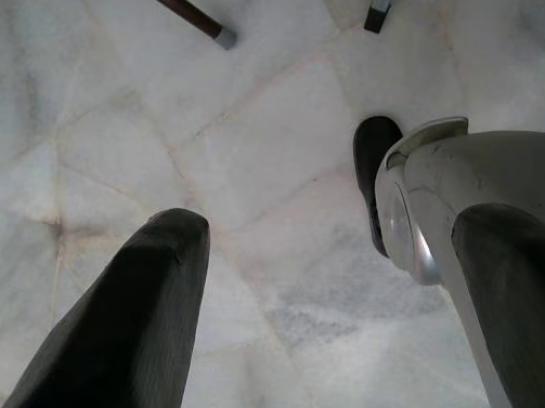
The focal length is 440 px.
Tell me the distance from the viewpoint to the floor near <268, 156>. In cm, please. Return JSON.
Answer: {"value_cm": 60.4}
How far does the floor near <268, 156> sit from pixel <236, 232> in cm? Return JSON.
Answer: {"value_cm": 12.0}
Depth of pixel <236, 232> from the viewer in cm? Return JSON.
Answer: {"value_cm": 63.7}
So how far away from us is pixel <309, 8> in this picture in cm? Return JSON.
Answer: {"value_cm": 55.0}
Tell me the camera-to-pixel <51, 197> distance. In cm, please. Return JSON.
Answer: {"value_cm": 67.2}
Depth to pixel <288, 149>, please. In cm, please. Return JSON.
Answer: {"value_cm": 59.8}
